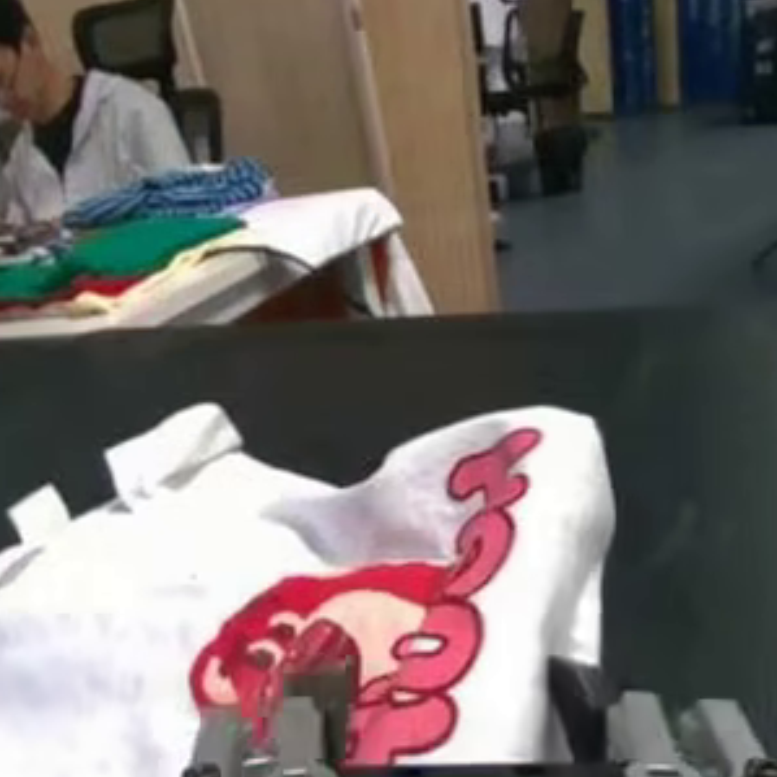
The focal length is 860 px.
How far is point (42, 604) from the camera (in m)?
0.273
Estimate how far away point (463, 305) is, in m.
2.645
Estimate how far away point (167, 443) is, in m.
0.388
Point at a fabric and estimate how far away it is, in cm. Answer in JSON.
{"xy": [203, 191], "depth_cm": 119.2}
